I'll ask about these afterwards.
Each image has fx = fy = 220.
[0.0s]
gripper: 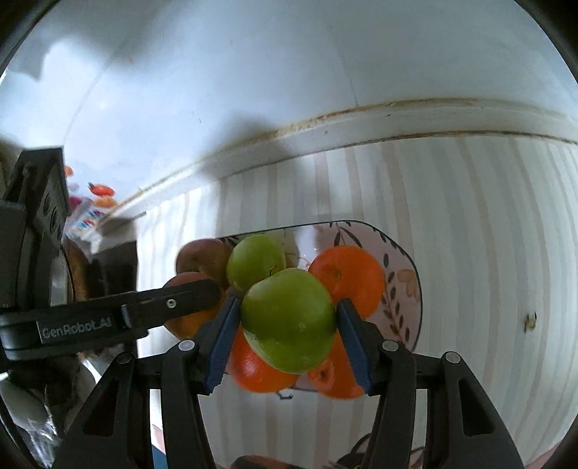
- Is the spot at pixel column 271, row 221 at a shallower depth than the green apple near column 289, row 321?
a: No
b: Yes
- a
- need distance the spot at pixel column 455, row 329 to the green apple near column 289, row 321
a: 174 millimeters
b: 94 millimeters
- a
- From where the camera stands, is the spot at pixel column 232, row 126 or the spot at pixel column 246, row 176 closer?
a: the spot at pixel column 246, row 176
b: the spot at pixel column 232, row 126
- b
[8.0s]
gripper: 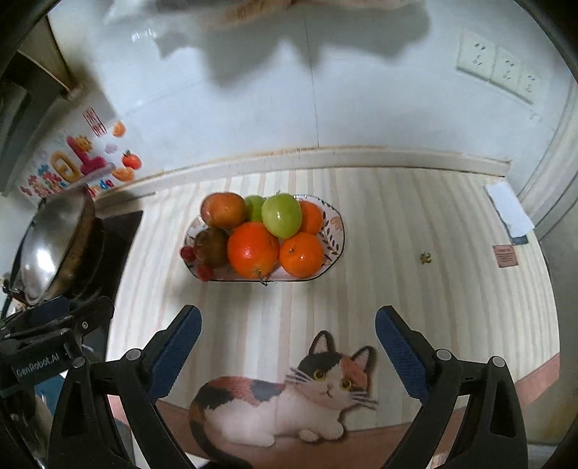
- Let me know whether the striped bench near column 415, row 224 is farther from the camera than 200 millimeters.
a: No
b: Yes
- b
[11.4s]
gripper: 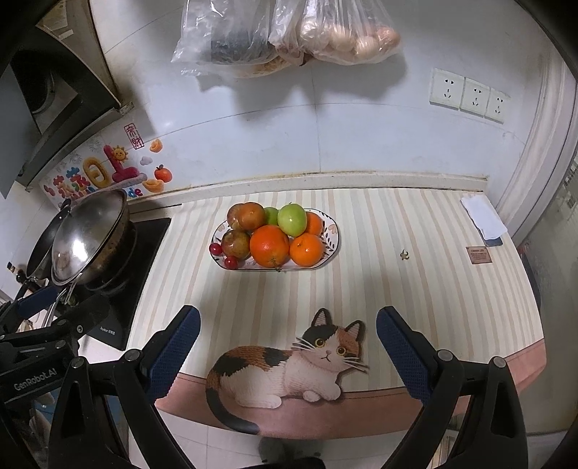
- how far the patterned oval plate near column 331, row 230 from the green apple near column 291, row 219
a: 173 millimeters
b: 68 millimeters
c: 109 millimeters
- c
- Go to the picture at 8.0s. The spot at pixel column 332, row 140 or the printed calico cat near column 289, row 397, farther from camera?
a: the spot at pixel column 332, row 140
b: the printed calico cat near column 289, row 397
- a
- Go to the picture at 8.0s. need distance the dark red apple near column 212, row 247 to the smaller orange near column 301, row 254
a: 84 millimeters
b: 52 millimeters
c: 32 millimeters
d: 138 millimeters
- d
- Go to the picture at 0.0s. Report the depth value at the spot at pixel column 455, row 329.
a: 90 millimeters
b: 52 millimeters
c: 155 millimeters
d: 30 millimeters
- c
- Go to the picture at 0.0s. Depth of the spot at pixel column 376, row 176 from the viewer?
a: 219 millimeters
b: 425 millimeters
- a
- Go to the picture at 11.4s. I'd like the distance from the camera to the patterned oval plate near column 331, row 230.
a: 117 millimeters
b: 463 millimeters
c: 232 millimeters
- b
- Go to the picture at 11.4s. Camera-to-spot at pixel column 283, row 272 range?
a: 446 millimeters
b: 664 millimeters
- a
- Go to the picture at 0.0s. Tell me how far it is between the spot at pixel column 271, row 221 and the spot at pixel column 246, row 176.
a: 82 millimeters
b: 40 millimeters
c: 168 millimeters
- a
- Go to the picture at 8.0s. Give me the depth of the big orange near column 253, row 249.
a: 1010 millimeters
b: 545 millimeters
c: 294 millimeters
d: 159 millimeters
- c
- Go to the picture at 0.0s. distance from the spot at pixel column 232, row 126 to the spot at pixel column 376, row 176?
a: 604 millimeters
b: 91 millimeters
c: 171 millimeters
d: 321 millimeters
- c
